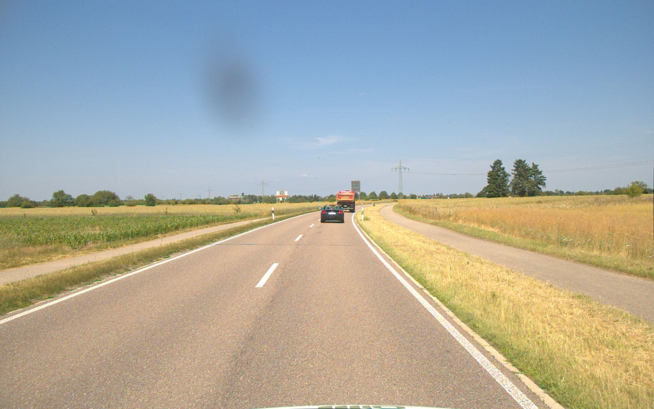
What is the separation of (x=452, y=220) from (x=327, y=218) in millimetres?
10475

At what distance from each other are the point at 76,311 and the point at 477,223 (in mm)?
31895

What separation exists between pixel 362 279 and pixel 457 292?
2.30m

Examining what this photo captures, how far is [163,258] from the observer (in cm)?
1527

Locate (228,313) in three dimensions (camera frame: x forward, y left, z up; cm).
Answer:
(767, 145, -148)

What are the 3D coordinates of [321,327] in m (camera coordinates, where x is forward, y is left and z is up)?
(6.75, 0.14, -1.48)

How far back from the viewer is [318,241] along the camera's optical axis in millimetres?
21763

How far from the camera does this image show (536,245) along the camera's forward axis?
21.8 m

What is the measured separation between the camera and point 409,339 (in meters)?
6.18

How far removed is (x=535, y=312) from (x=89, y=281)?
322 inches

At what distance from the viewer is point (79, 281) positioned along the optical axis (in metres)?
10.4

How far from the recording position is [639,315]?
851cm

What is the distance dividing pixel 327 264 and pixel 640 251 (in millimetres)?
9779

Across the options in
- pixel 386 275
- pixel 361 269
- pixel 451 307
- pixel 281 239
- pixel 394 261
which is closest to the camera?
pixel 451 307

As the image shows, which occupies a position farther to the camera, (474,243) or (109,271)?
(474,243)

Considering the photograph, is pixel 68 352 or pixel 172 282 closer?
pixel 68 352

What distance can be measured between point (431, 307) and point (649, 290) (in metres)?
6.06

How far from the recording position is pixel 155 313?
24.8 feet

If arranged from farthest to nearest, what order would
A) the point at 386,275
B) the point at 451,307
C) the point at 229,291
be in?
the point at 386,275 → the point at 229,291 → the point at 451,307

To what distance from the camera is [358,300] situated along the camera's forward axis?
28.8 feet

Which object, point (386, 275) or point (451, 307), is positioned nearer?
point (451, 307)

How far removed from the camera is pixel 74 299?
868 centimetres

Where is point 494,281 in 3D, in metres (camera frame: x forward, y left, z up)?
(11.18, -3.29, -1.56)
